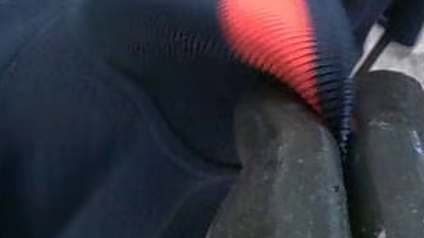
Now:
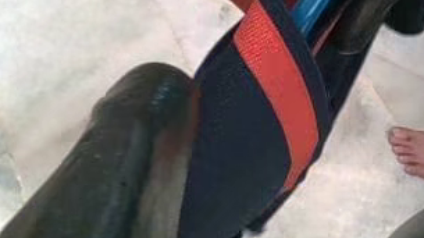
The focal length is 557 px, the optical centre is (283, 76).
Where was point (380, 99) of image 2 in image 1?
hidden
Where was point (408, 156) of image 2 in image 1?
out of view
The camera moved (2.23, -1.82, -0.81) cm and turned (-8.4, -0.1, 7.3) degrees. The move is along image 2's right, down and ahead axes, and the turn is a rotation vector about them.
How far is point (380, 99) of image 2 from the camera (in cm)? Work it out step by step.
Match in image 1: hidden, so can't triangulate
Estimated depth ≈ 106.1 cm
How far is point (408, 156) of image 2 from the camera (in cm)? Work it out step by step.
Match in image 1: out of view, so can't triangulate
Estimated depth ≈ 99.2 cm
